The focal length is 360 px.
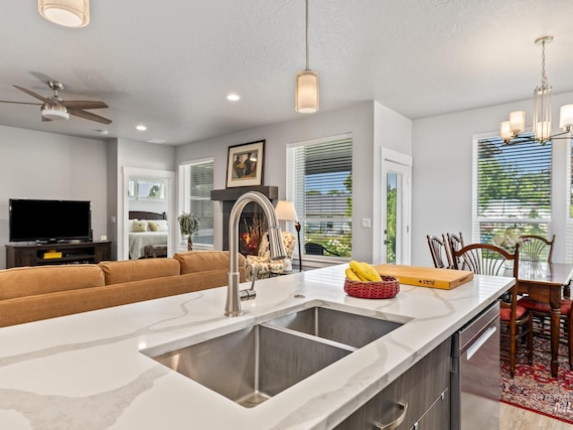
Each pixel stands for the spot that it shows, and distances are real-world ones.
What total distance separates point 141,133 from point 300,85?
501 centimetres

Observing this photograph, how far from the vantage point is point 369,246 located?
4493 mm

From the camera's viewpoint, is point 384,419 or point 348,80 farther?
point 348,80

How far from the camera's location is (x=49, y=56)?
319 cm

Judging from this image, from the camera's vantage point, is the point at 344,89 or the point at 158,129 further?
the point at 158,129

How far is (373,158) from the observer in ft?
14.5

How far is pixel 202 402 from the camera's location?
2.18ft

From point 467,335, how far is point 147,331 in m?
1.10

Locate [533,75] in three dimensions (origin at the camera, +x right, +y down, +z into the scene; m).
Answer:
(2.44, -1.38, 3.59)

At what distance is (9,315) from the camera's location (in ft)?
5.87

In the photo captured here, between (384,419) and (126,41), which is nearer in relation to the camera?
(384,419)

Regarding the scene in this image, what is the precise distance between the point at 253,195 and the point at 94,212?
6.45 metres

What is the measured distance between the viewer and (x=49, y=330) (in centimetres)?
108

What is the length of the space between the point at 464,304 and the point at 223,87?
3405mm

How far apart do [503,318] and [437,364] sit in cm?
195

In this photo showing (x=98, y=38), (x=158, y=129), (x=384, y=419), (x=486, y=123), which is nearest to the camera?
(x=384, y=419)

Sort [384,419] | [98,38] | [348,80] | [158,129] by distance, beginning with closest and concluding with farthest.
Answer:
[384,419], [98,38], [348,80], [158,129]

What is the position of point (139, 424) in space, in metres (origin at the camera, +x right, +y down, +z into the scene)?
(-0.24, 0.34, 0.59)

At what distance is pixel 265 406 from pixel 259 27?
269 centimetres

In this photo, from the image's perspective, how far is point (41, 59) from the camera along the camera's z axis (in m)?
3.24

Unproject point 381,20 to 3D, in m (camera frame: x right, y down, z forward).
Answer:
(0.68, -1.40, 2.61)

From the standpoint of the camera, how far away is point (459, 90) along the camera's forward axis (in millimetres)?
4031

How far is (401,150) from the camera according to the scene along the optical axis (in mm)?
5007
